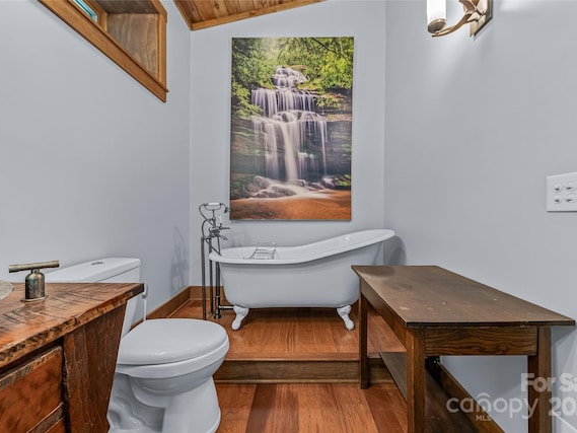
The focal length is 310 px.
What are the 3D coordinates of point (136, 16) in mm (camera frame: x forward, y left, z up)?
(2277, 1097, 1447)

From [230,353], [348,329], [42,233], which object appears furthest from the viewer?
[348,329]

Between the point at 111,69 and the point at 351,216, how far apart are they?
6.98 ft

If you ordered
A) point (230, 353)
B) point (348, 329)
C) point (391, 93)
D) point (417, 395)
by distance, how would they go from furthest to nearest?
1. point (391, 93)
2. point (348, 329)
3. point (230, 353)
4. point (417, 395)

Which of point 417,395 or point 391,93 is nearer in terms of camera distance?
point 417,395

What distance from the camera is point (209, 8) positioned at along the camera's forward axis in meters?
2.78

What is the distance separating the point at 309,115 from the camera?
291cm

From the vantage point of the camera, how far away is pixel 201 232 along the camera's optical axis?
2.98m

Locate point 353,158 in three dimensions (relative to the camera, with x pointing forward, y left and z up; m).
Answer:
(2.92, -0.62, 0.55)

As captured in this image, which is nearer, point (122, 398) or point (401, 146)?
point (122, 398)

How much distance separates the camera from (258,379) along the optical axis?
70.6 inches

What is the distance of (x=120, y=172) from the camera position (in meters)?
1.87

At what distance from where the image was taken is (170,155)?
102 inches

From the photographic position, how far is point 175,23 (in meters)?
2.63

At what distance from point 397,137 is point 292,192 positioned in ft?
3.40

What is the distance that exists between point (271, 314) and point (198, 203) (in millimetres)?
1257

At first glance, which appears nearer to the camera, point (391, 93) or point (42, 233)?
point (42, 233)

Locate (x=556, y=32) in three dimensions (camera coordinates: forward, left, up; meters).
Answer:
(0.91, -0.82, 0.56)

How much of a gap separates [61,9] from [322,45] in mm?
2116

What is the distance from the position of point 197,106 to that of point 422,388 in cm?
290

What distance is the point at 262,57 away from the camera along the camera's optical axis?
293 centimetres

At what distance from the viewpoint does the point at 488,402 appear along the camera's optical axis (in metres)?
1.22

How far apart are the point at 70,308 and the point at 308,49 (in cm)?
294
